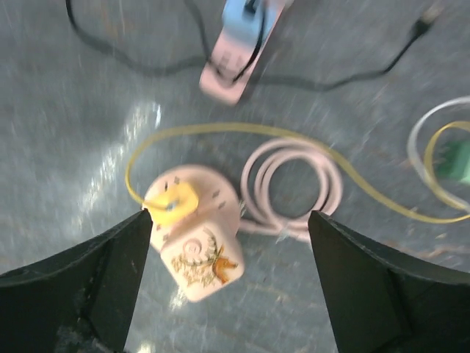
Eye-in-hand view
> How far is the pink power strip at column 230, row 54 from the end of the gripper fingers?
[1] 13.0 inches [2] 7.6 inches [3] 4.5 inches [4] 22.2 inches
2
